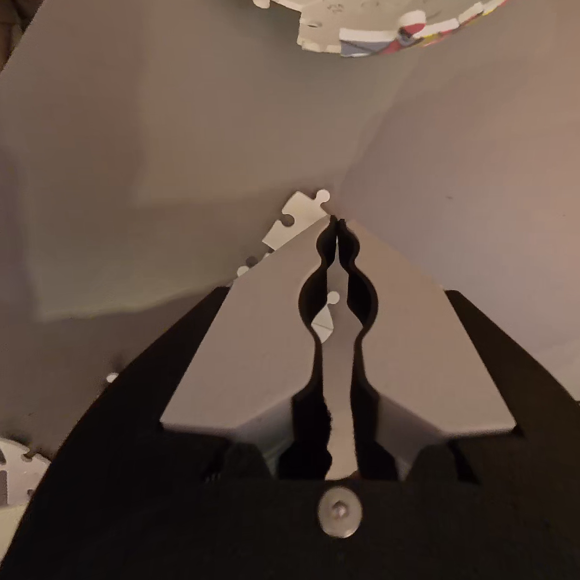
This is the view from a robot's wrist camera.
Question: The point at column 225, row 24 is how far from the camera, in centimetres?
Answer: 13.8 centimetres.

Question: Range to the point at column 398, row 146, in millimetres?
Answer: 144 millimetres.

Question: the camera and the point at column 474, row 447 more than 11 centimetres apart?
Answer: No.

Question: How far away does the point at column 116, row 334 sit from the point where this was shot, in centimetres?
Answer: 18.7 centimetres.

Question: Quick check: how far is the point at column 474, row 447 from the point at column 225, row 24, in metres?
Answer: 0.159 metres.

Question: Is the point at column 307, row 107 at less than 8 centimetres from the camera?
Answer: No.

